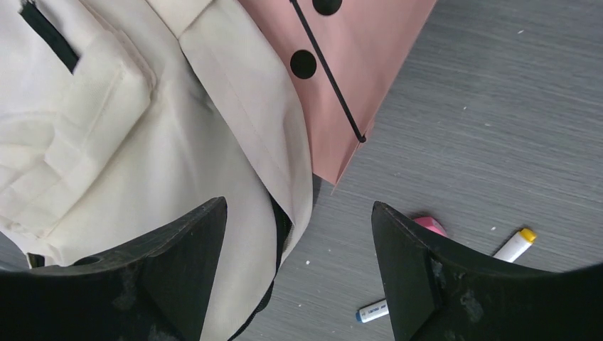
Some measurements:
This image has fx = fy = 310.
Determine whether the surface at (69, 41) is positioned farther from the camera than the surface at (145, 184). Answer yes or no.
=> no
What's the depth to the surface at (1, 150), in cm? No need to be exact. Tell me briefly.
=> About 23 cm.
Guess how far the surface at (281, 20) is from the lens. I need it in cm. No need to be exact. Tell me briefly.
=> 20 cm, roughly.
